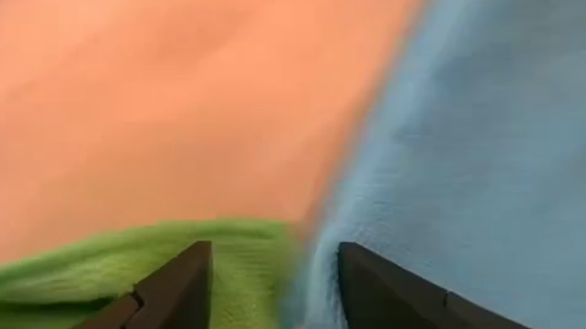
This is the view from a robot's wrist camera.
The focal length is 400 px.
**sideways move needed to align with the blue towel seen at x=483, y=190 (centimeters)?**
right: 7.0

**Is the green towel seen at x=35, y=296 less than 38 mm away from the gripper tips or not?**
no

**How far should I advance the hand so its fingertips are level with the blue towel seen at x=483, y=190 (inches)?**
1.0

